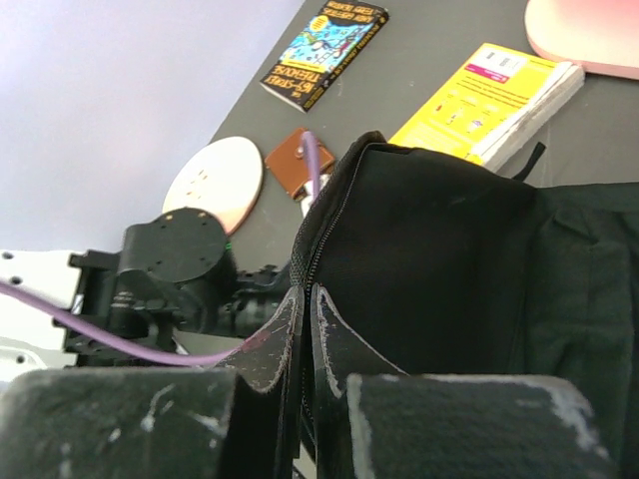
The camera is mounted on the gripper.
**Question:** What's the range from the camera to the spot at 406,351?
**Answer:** 214 millimeters.

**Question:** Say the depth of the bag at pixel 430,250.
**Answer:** Its depth is about 240 millimeters.

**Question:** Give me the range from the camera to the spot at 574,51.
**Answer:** Approximately 389 millimeters.

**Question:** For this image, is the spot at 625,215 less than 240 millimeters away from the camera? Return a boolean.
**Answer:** False

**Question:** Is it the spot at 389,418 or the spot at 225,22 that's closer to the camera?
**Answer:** It's the spot at 389,418.

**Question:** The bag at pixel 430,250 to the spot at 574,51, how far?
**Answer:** The distance is about 311 millimeters.

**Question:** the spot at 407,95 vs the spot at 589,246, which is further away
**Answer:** The spot at 407,95.

